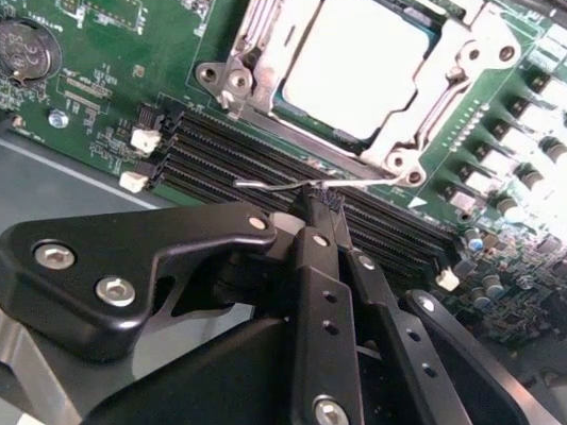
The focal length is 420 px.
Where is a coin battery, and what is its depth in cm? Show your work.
Position in the image: (20, 48)
Edge pixels: (28, 20), (28, 82)
Apparent size = 82 - 20 = 62 px
True size ≈ 2.2 cm
Depth = focal length × true size / apparent size = 420 × 2.2 / 62 = 14.9 cm
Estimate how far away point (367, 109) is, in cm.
15.7
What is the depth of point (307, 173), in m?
0.18
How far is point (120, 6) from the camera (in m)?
0.15
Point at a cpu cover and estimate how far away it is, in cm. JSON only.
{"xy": [265, 48], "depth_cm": 14.9}
